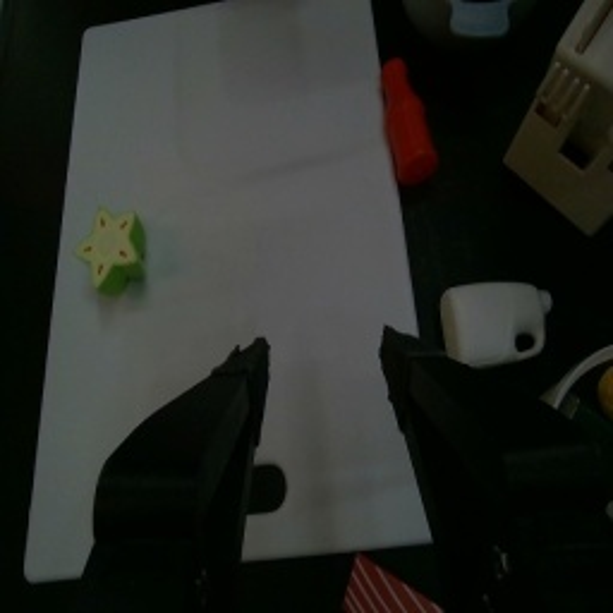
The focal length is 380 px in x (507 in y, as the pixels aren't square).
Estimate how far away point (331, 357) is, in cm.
26.1
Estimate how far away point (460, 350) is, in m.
0.237
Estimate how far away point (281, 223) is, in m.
0.295
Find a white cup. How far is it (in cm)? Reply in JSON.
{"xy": [492, 312], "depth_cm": 24.0}
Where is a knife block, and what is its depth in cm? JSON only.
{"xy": [571, 132], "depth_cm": 24.6}
